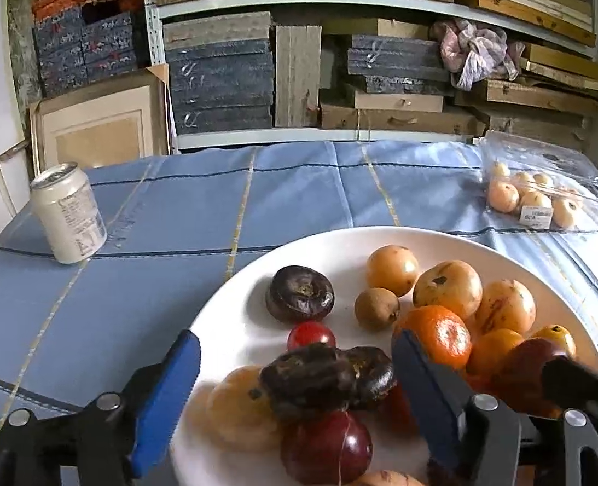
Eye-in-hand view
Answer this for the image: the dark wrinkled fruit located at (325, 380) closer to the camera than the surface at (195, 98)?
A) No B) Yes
B)
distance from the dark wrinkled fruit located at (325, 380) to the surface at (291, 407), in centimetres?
1.8 centimetres
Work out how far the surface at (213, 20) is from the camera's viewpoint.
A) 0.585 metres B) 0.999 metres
B)
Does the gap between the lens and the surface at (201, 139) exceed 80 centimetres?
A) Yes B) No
A)
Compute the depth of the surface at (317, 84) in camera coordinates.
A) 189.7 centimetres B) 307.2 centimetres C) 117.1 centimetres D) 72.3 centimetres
C)
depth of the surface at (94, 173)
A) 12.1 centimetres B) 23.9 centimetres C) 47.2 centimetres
C)
